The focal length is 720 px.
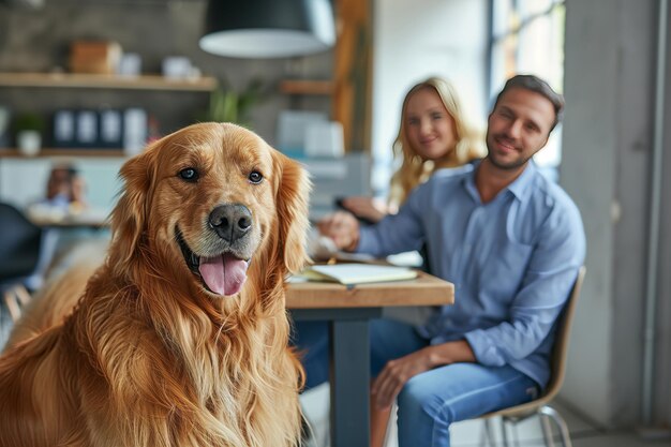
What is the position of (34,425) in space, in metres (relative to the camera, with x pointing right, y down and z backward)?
(-0.55, 0.37, -1.32)

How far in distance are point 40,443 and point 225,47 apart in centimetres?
267

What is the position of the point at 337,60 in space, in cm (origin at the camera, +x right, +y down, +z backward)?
(2, -173, -768)

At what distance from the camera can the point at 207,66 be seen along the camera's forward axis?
7.57m

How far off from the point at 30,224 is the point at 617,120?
3295 mm

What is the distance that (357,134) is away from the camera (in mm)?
7152

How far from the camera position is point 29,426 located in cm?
133

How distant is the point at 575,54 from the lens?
3170 millimetres

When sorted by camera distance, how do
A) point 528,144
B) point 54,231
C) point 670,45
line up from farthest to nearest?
point 54,231
point 670,45
point 528,144

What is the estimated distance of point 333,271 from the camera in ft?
5.17

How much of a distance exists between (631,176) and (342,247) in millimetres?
1507

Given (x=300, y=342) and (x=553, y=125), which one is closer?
(x=553, y=125)

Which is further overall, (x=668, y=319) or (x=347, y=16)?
(x=347, y=16)

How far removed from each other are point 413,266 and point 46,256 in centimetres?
374

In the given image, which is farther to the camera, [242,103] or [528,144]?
[242,103]

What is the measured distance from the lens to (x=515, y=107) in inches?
59.2

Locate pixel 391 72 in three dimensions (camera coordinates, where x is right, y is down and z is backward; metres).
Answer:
(0.51, -1.36, -6.51)

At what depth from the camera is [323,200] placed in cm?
523

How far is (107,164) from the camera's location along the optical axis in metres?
6.71

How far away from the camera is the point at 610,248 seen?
2869mm

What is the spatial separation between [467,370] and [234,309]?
0.59 meters

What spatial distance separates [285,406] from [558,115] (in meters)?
0.82

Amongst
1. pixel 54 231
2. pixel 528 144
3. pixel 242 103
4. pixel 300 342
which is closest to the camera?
pixel 528 144
